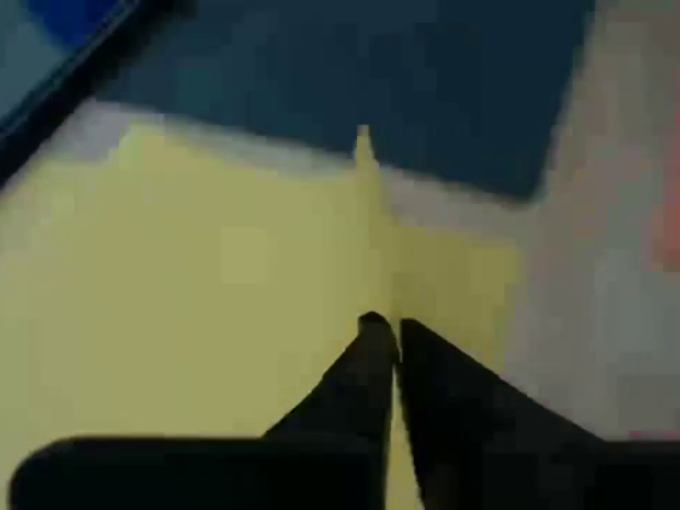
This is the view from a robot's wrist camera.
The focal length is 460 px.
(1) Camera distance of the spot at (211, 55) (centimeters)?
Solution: Estimated at 35.5 centimeters.
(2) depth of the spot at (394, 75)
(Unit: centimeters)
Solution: The spot at (394, 75) sits about 30.7 centimeters away.
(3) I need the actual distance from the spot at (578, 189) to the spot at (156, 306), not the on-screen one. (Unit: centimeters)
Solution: Best guess: 22.9 centimeters.
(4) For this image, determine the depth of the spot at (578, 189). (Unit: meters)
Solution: The camera is 0.237 meters from the spot at (578, 189).
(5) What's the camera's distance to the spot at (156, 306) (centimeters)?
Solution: The camera is 24.0 centimeters from the spot at (156, 306).
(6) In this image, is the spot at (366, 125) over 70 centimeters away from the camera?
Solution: no
